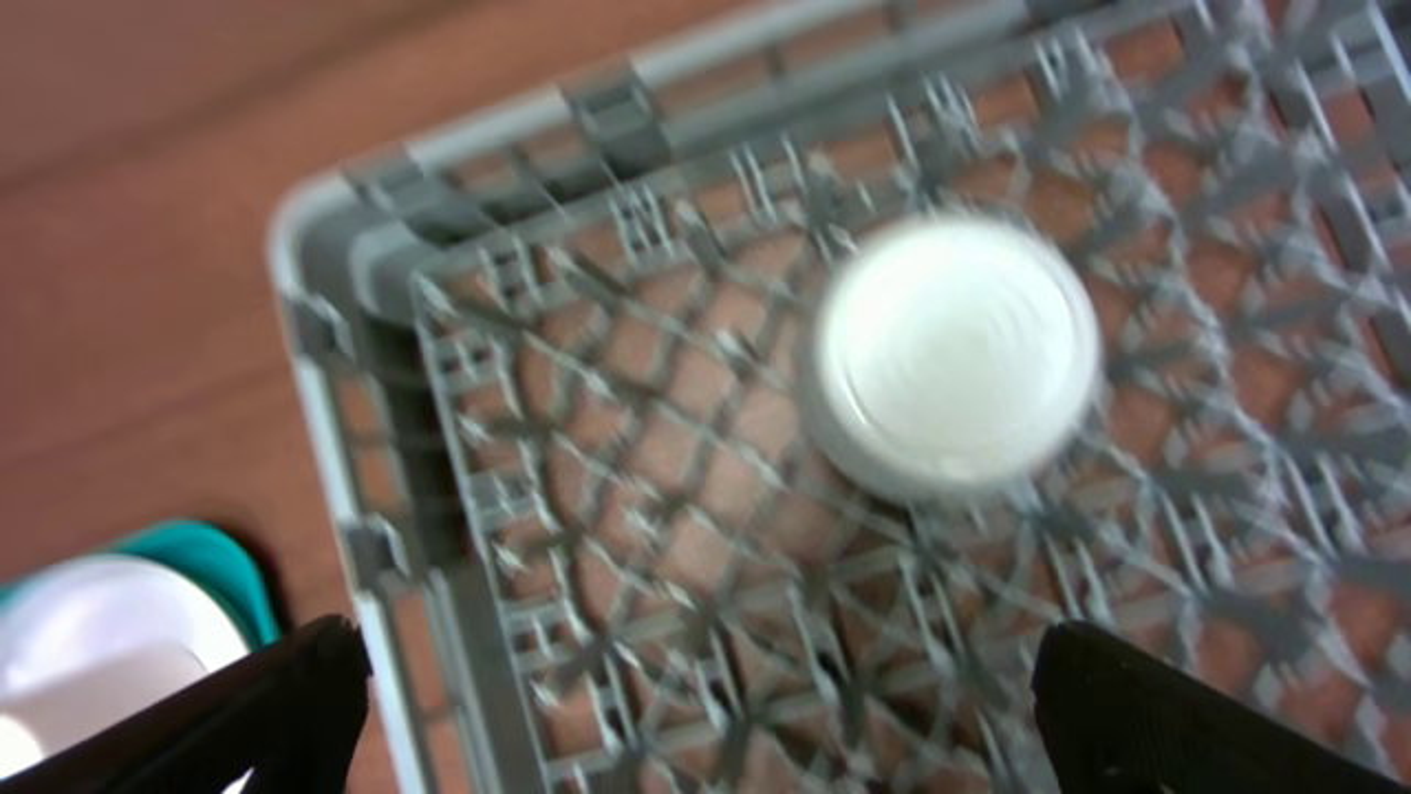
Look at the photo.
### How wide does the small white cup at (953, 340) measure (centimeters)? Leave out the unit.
10.5

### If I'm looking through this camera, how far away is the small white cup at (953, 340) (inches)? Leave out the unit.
10.0

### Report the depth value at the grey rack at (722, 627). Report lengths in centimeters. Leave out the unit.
34.3

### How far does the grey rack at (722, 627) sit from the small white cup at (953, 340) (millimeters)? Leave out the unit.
177

